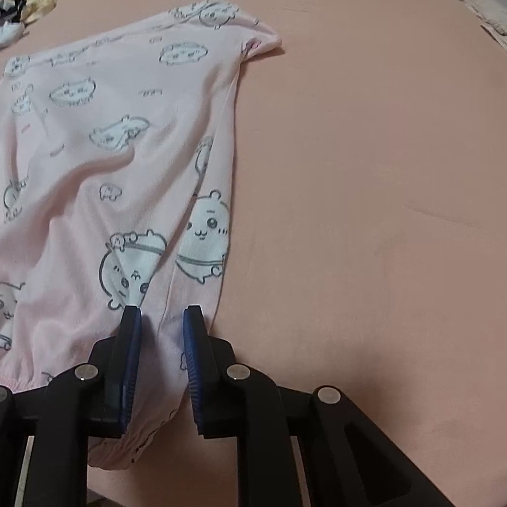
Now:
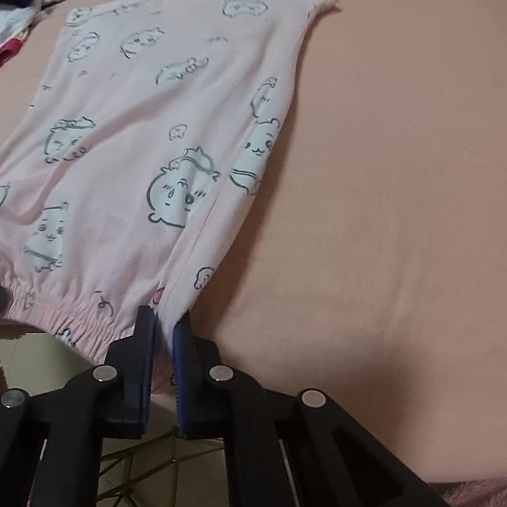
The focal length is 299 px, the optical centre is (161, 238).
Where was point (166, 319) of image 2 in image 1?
hidden
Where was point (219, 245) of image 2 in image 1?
hidden
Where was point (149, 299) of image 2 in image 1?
hidden
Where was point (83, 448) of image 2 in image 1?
on the gripper
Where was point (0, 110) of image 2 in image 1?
out of view
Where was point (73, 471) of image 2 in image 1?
on the gripper
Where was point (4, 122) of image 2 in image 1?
out of view
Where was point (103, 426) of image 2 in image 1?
on the gripper
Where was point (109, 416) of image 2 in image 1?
on the gripper
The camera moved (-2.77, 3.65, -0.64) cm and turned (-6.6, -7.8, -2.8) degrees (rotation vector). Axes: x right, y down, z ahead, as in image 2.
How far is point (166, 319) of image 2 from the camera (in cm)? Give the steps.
In image 1: hidden, so can't triangulate
Estimated depth ≈ 11.9 cm
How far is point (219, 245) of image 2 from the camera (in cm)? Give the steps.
In image 1: hidden, so can't triangulate
Estimated depth ≈ 12.2 cm
